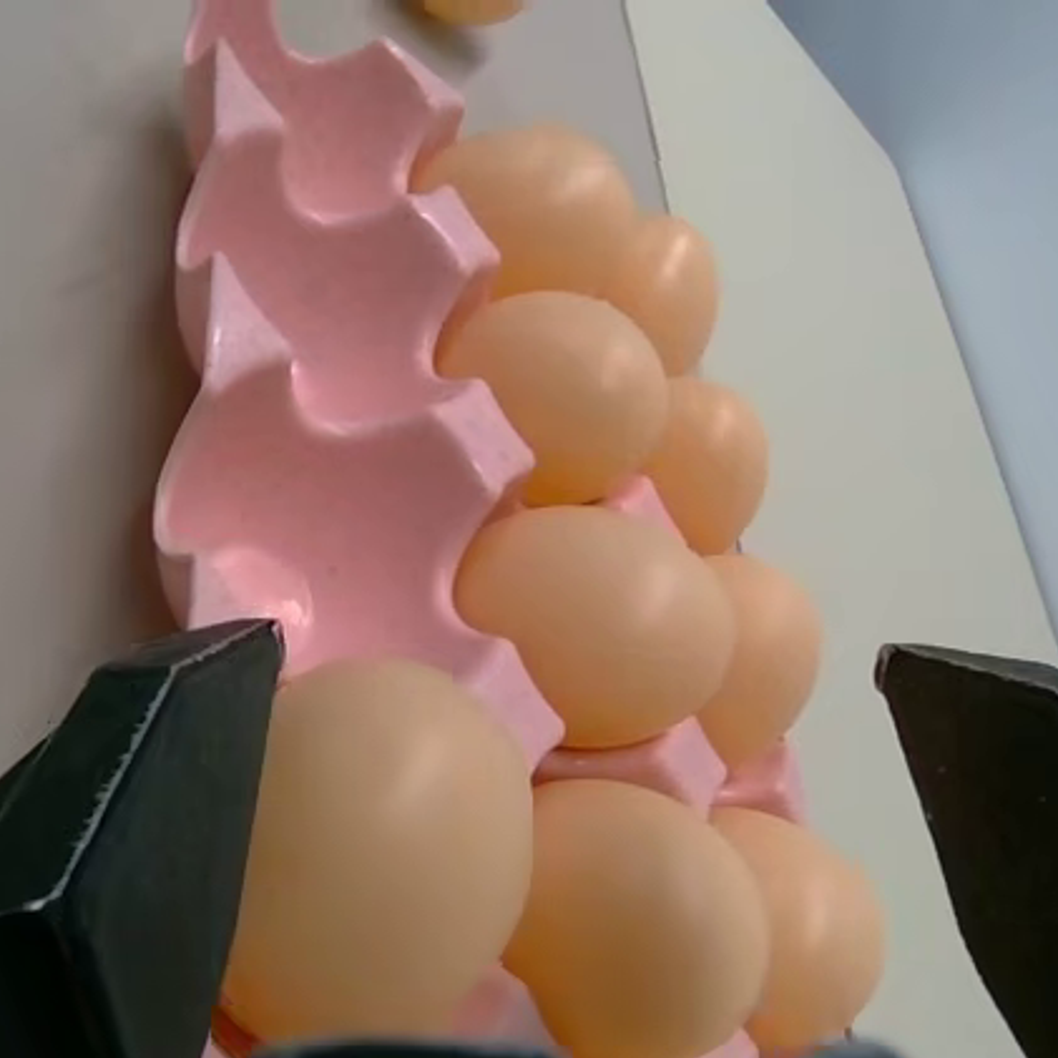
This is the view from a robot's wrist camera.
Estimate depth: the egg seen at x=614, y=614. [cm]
roughly 14.4 centimetres
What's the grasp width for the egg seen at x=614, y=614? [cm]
roughly 3.9 centimetres
